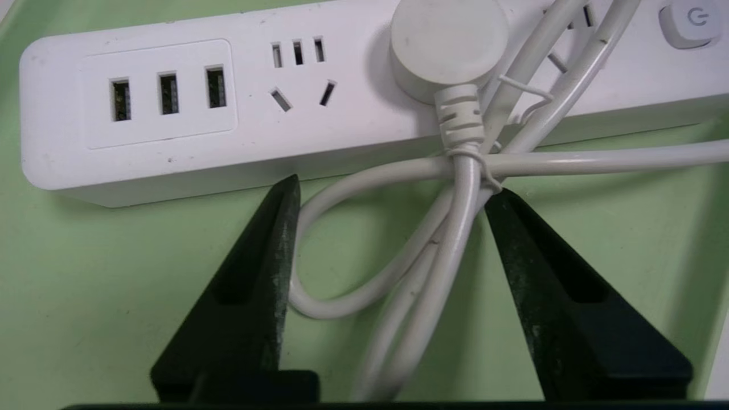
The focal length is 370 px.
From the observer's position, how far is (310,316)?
0.12 metres

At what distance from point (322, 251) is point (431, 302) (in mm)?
55

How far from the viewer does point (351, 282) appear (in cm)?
13.0

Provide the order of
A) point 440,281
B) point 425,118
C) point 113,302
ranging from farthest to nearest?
point 113,302 → point 425,118 → point 440,281

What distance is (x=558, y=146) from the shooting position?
135mm

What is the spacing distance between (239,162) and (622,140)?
0.449ft

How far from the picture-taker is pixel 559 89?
4.24 inches

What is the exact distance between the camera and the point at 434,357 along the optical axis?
12.7cm

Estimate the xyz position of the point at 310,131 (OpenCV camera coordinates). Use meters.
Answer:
(-0.015, -0.022, 0.107)

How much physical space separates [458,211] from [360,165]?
0.148 ft

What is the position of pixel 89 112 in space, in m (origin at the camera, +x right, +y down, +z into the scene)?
(-0.081, -0.028, 0.107)

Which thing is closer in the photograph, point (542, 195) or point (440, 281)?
point (440, 281)

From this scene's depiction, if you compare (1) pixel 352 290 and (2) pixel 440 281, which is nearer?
(2) pixel 440 281

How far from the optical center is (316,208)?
5.03 inches

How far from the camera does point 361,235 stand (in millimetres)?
132

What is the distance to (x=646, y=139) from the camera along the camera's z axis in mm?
136

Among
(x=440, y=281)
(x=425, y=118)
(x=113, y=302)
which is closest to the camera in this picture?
(x=440, y=281)

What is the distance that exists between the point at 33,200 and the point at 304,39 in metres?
0.12

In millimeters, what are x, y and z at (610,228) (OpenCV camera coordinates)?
(91, 8, 133)

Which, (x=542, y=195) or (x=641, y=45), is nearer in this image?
(x=641, y=45)

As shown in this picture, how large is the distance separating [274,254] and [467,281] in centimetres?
7.2

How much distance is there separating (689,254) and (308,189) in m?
0.14

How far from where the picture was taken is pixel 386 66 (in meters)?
0.11
